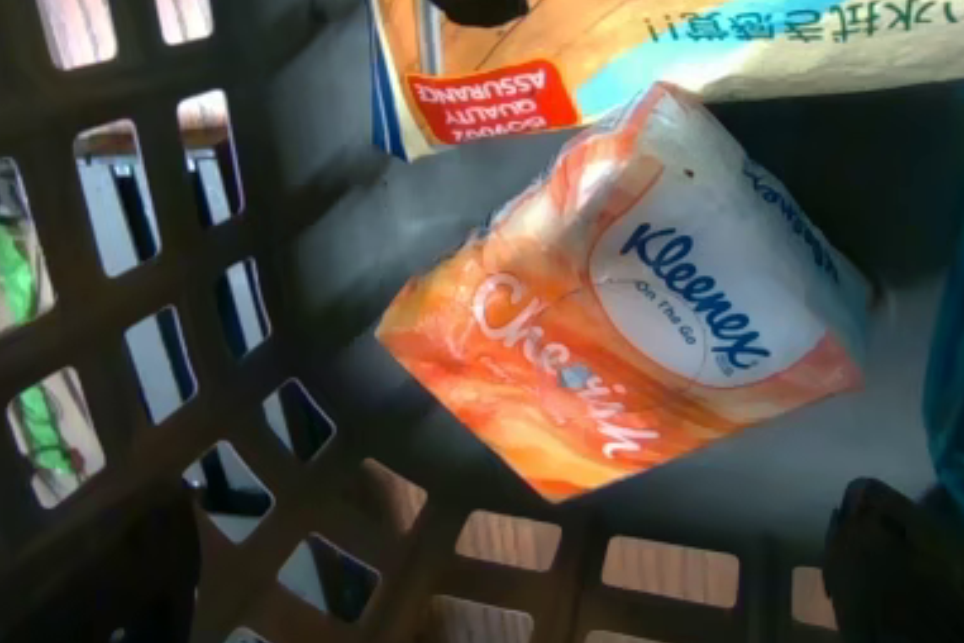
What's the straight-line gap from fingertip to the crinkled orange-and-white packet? 1.8 inches away.
